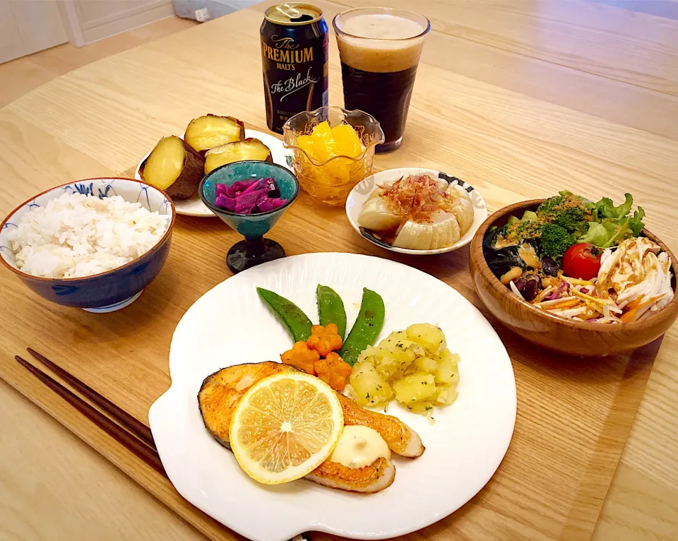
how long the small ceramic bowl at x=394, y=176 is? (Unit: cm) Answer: 11.6 centimeters.
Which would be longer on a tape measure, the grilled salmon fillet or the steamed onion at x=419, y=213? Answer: The grilled salmon fillet.
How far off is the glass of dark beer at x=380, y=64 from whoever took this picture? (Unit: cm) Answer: 66.8 centimeters.
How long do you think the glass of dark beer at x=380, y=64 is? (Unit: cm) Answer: 12.9 centimeters.
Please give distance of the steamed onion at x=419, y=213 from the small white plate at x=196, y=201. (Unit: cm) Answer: 19.2 centimeters.
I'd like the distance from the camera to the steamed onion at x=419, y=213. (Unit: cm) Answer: 59.6 centimeters.
